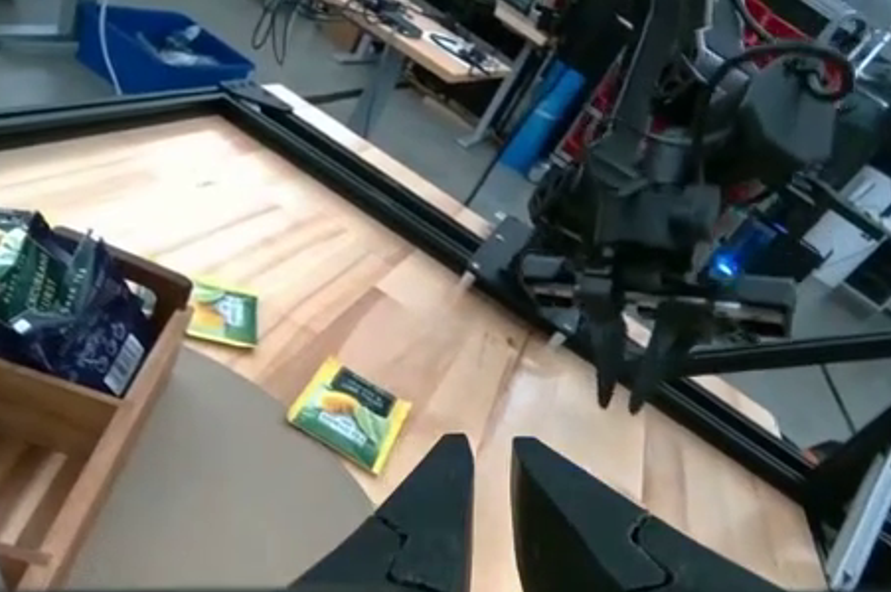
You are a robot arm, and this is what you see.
lateral correction for the black label at 374,399 = left by 51 millimeters
tool tip to the black label at 374,399 along axis = 299 millimeters
fingers to the wooden tray at 26,433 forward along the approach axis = 152 millimeters
